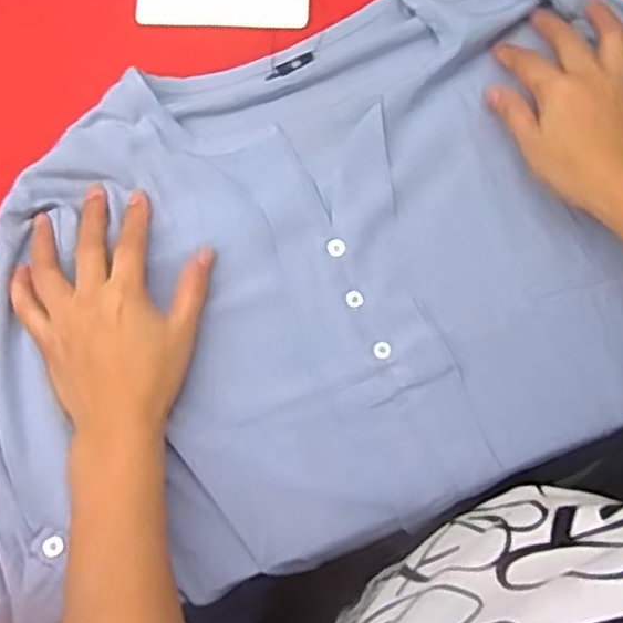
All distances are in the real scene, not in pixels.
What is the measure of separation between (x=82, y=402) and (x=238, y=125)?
20.3 cm

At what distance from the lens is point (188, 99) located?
500 mm

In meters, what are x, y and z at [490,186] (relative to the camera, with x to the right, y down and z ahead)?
(0.119, -0.084, 0.493)

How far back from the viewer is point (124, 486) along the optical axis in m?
0.419

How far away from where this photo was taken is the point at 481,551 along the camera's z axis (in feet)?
1.125

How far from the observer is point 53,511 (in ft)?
1.542

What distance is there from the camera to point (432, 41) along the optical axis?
484 mm

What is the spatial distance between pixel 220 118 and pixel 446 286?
0.186m

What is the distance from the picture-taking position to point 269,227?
1.616 ft

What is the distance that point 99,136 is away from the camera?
497mm

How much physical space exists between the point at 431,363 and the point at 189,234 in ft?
0.579

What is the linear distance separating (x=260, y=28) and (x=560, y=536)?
37.9 centimetres

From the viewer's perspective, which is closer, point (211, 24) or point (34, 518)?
point (34, 518)

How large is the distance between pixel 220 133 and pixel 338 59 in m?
0.094

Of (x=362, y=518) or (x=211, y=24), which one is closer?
(x=362, y=518)

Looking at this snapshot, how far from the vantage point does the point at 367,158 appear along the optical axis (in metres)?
0.493

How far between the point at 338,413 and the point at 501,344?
0.114m

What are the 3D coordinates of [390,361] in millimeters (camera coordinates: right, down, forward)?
(50, 30, 483)

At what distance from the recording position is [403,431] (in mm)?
477

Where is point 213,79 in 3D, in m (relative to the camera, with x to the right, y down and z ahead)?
(-0.066, -0.158, 0.503)
